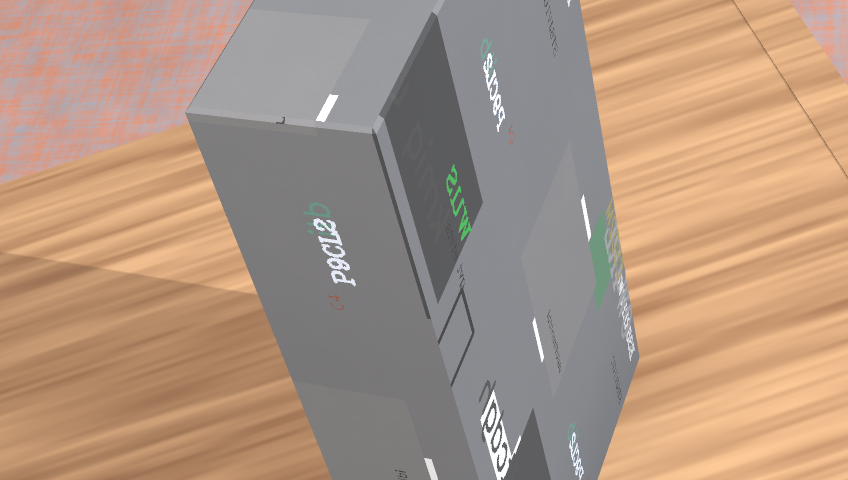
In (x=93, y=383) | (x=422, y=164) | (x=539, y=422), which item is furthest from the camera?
(x=93, y=383)

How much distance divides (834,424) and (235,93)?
0.209m

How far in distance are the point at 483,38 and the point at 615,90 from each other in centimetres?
22.0

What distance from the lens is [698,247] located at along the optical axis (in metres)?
0.491

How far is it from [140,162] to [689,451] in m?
0.212

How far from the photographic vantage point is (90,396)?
0.497m

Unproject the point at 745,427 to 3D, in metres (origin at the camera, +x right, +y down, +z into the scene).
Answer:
(0.082, 0.048, 0.446)

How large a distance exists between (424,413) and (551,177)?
0.063 m

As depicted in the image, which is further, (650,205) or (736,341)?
(650,205)

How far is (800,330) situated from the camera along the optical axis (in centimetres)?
46.4

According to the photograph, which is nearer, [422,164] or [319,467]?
[422,164]

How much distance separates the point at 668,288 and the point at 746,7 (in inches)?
4.66

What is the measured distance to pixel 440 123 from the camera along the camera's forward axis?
312 mm

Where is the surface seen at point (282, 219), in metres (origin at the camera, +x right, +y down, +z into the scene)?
(-0.025, -0.004, 0.313)

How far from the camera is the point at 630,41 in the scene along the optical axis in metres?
0.555

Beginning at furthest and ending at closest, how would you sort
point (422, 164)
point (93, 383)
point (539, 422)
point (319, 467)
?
point (93, 383)
point (319, 467)
point (539, 422)
point (422, 164)

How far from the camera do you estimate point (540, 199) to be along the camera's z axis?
37.1 centimetres

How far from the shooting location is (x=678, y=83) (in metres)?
0.538

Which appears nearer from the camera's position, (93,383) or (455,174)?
(455,174)

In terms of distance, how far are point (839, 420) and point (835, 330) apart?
1.16 inches

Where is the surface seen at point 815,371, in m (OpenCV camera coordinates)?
(0.102, 0.034, 0.454)

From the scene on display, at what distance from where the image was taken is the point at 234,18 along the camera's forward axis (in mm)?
1133

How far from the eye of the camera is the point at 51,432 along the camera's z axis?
1.611 feet
